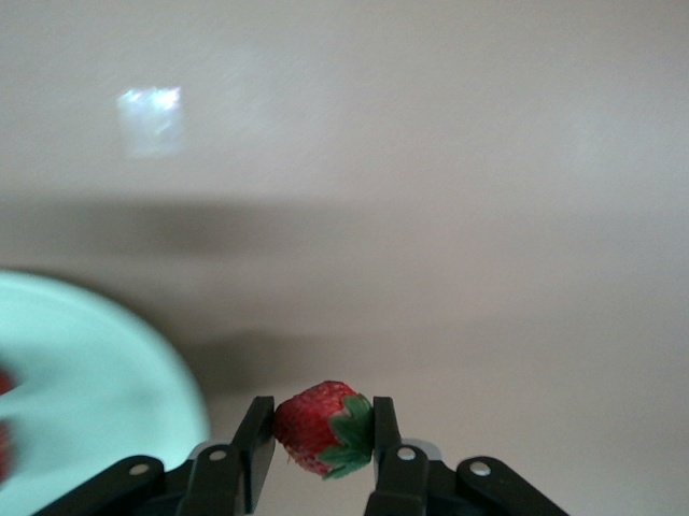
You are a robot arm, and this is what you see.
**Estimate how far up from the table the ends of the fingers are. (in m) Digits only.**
0.09

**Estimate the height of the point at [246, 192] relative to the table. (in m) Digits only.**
0.00

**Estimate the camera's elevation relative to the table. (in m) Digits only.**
0.23

